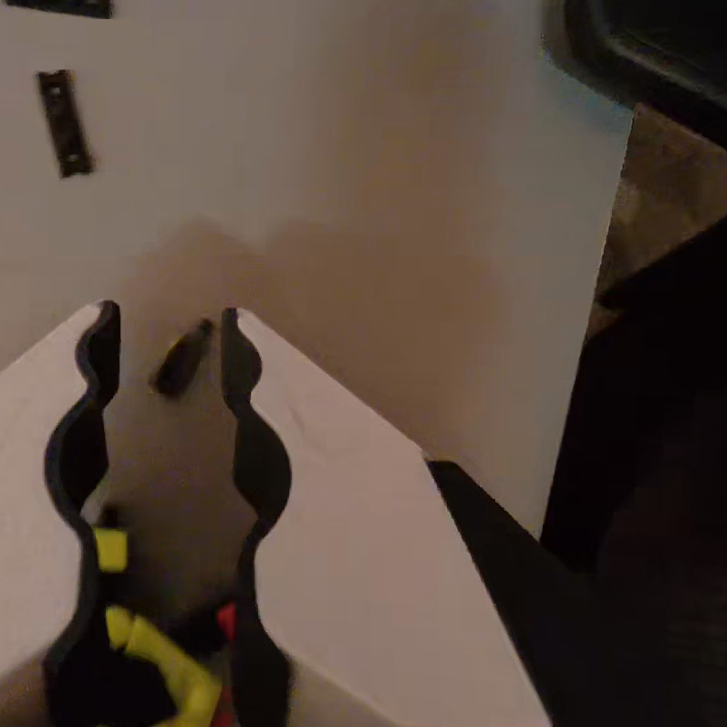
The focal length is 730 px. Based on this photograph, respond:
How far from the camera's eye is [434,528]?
0.089m

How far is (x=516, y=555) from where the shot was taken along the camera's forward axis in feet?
0.287

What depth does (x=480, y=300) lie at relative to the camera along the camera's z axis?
242 millimetres

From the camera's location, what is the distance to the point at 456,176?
24.6 centimetres

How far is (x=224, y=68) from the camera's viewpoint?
21.2cm

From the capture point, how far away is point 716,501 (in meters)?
0.236

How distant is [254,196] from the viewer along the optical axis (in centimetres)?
20.9

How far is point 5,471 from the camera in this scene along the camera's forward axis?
84mm
